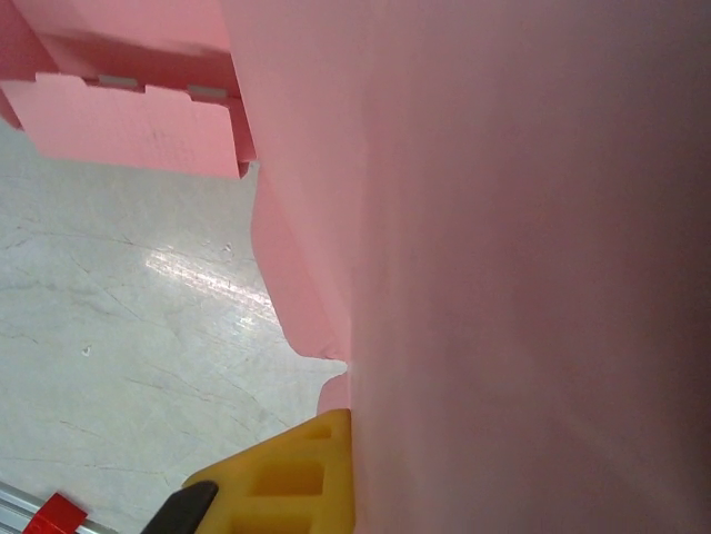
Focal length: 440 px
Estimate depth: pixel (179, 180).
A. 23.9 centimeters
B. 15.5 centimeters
A

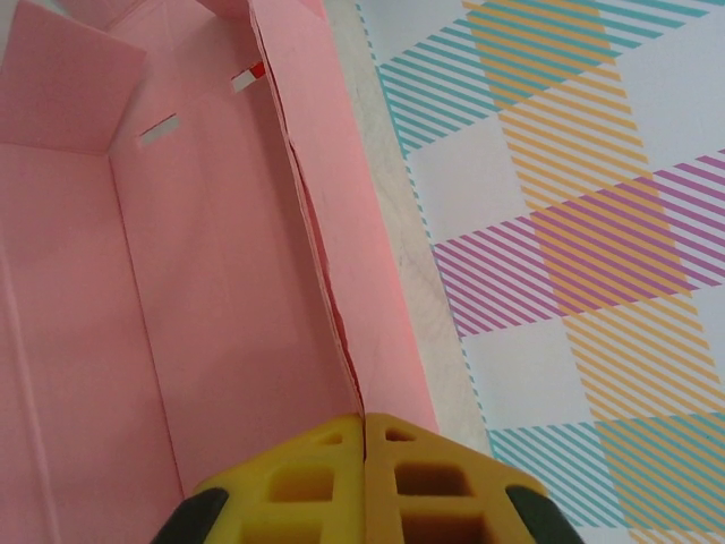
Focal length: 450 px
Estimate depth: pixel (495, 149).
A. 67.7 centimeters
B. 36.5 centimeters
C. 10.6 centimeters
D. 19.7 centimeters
B

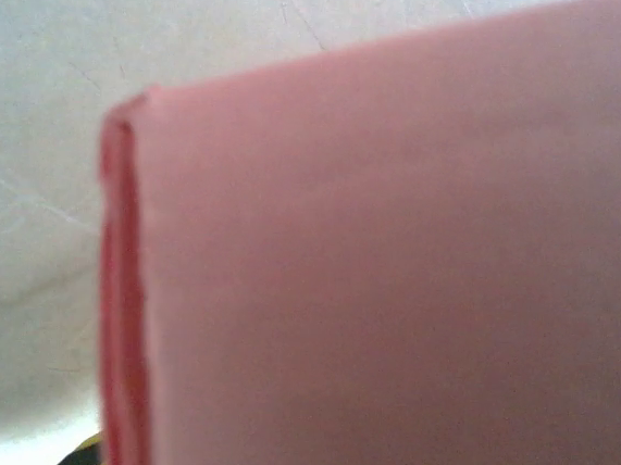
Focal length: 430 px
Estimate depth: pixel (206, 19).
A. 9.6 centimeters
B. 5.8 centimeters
A

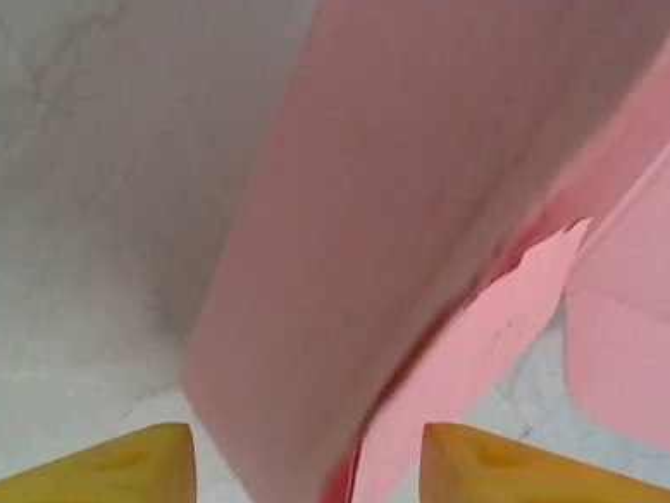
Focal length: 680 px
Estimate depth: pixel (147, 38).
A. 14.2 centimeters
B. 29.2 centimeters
A

